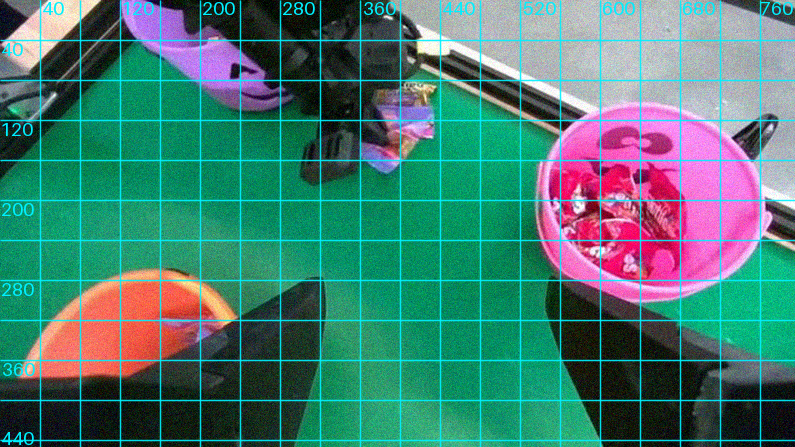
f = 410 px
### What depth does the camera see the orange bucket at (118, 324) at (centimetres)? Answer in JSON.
{"value_cm": 32.2}

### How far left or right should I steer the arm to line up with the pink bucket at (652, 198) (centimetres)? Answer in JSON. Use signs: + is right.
{"right_cm": 20.6}

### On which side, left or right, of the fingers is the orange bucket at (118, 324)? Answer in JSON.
{"value": "left"}

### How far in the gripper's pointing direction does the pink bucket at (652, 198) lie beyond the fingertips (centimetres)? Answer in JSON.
{"value_cm": 24.3}

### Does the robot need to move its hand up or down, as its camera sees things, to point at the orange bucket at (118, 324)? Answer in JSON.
{"value": "down"}

